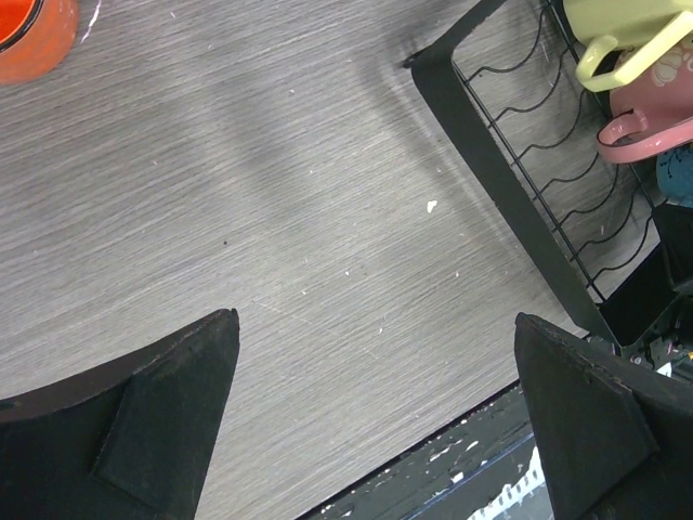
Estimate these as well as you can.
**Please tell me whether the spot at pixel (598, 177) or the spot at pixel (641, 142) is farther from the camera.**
The spot at pixel (598, 177) is the farther one.

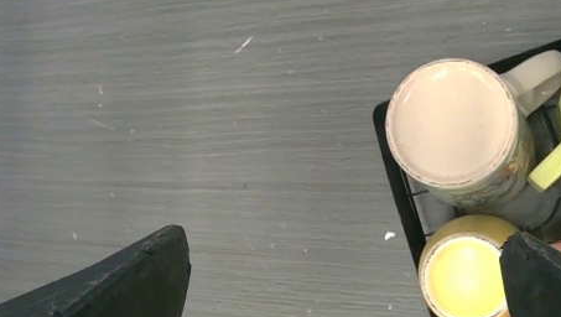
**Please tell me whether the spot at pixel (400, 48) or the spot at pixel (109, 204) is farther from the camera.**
The spot at pixel (109, 204) is the farther one.

